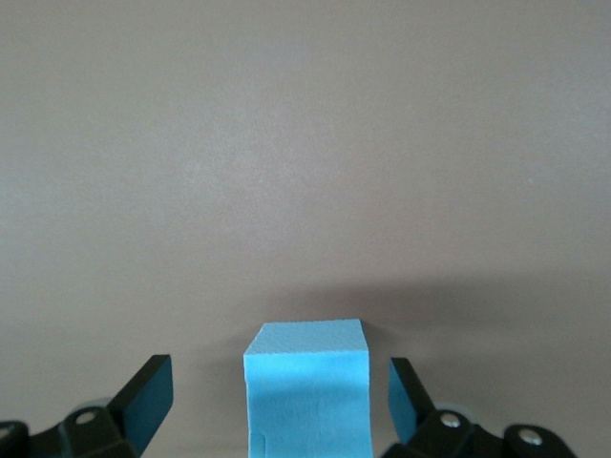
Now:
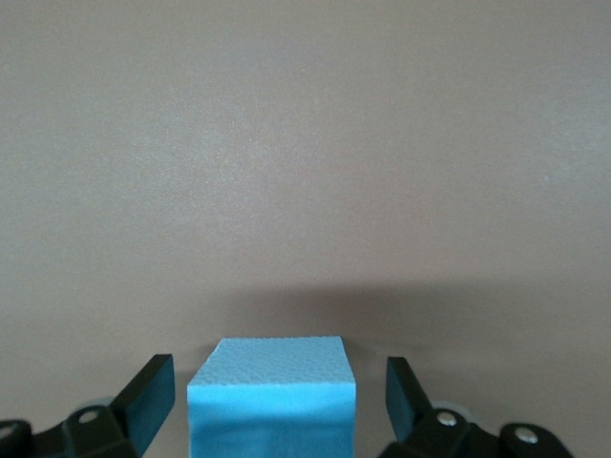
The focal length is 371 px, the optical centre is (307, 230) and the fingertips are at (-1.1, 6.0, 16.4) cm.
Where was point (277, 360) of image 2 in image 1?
[308, 337]
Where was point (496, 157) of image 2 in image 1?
[487, 163]
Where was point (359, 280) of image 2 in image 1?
[373, 273]
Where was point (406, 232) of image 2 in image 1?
[411, 230]
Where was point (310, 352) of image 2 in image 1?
[335, 331]
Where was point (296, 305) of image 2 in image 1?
[322, 296]
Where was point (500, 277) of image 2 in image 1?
[494, 267]
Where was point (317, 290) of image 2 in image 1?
[339, 283]
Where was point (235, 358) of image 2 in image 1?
[276, 336]
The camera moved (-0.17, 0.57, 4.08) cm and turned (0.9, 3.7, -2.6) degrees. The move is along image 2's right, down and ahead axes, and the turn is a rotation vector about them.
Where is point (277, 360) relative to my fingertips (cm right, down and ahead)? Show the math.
Match in image 1: (308, 337)
Lens distortion: small
Corrected for the turn = (308, 337) rotated by (-0.9, -3.7, 2.6) degrees = (279, 343)
Parallax in y = 343 − 360 = -17 px
Pixels from centre = 343 − 230 = 113 px
Depth = (focal length × move down − pixels from centre × move ahead) / parallax = (371 × 0.57 − 113 × 4.08) / (-17) = (211.47 − 461.04) / (-17) = -249.57 / (-17) = 14.7 cm
Right of the camera = (x − centre x) × depth / focal length = (277 − 307) × 14.7 / 371 = -1.2 cm
Down from the camera = (y − centre y) × depth / focal length = (360 − 230) × 14.7 / 371 = 5.2 cm
From the fingertips = (right, down, depth) − fingertips = (-1.2, 5.2, 14.7) − (-1.1, 6.0, 16.4) = (-0.1, -0.8, -1.7) cm
Between the fingers? yes
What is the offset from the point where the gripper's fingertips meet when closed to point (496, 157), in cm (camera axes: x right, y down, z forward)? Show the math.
Match in image 1: (487, 163)
Lens distortion: small
Corrected for the turn = (487, 163) rotated by (-0.9, -3.7, 2.6) degrees = (460, 178)
Parallax in x = 460 − 496 = -36 px
Pixels from centre = 460 − 307 = 153 px
Depth = (focal length × move right − pixels from centre × move ahead) / parallax = (371 × (-0.17) − 153 × 4.08) / (-36) = (-63.07 − 624.24) / (-36) = -687.31 / (-36) = 19.1 cm
Right of the camera = (x − centre x) × depth / focal length = (496 − 307) × 19.1 / 371 = 9.7 cm
Down from the camera = (y − centre y) × depth / focal length = (157 − 230) × 19.1 / 371 = -3.8 cm
From the fingertips = (right, down, depth) − fingertips = (9.7, -3.8, 19.1) − (-1.1, 6.0, 16.4) = (10.8, -9.8, 2.7) cm
Between the fingers? no
